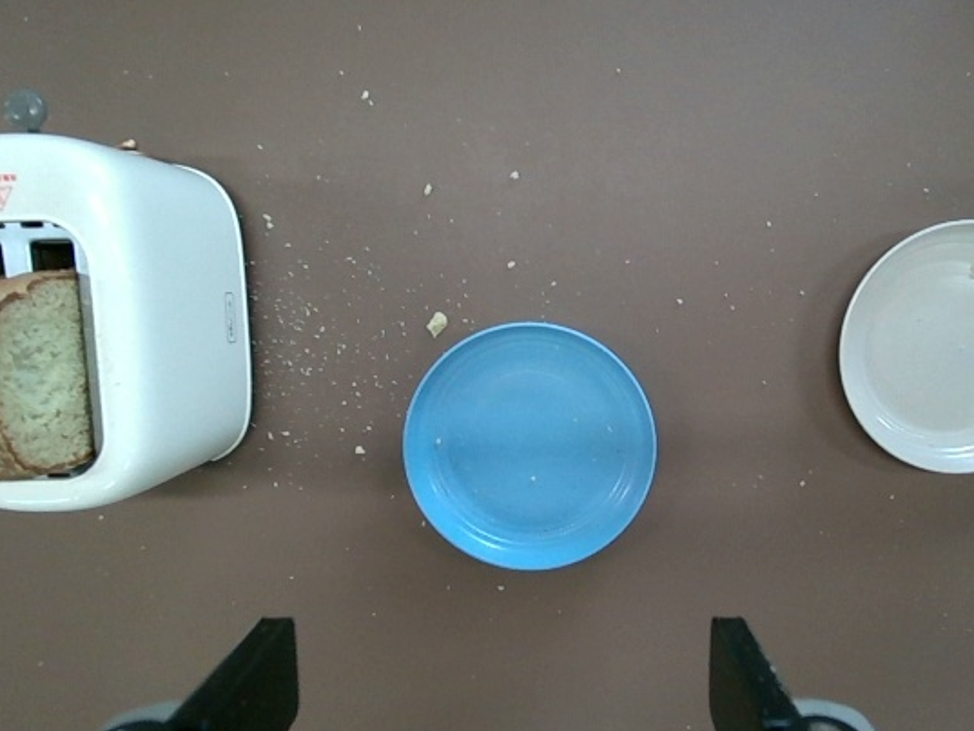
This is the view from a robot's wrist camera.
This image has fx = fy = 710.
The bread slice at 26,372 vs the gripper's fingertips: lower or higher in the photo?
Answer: Higher.
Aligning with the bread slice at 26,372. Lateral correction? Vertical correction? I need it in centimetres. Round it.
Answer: Left: 27 centimetres, up: 4 centimetres.
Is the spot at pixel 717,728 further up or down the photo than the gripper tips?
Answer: Down.
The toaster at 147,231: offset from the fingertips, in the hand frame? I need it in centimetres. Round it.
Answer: Left: 23 centimetres, up: 12 centimetres, forward: 27 centimetres.
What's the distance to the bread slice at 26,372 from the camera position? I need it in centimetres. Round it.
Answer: 37 centimetres.
